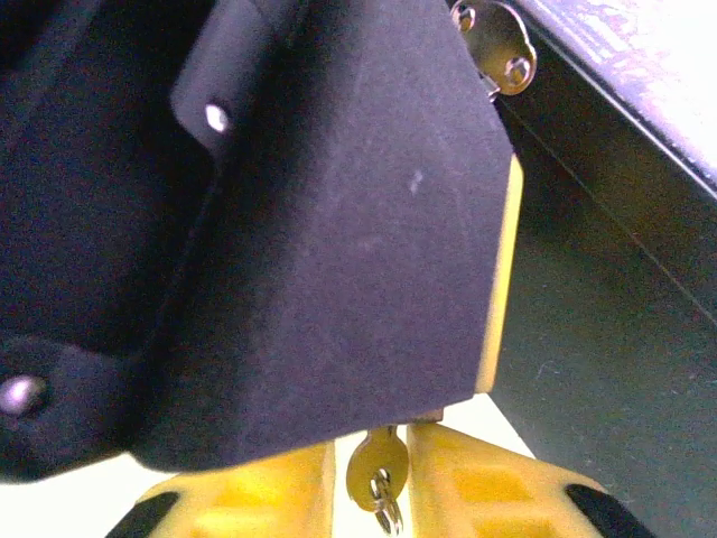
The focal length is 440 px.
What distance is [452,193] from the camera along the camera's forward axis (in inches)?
1.94

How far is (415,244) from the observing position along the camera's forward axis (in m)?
0.044

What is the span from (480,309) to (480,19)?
0.096m

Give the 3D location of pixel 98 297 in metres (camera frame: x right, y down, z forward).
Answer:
(-0.019, 0.002, 0.031)

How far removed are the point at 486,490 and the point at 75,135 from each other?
0.240ft

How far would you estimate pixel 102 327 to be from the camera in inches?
1.21

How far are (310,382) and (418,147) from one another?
2.6cm

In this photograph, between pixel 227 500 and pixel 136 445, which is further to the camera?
pixel 227 500

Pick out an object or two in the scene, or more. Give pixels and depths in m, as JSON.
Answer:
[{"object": "key", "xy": [376, 465], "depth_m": 0.085}]

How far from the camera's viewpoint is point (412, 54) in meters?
0.045

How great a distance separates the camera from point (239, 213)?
3.6 cm

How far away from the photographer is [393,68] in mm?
43

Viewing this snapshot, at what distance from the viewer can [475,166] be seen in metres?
0.053

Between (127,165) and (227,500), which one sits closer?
(127,165)

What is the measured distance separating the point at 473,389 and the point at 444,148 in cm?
2.8

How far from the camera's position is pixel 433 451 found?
7.4 centimetres

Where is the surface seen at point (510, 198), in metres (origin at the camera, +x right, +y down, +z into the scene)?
(0.021, -0.010, 0.060)

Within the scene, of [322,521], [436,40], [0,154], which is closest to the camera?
[0,154]
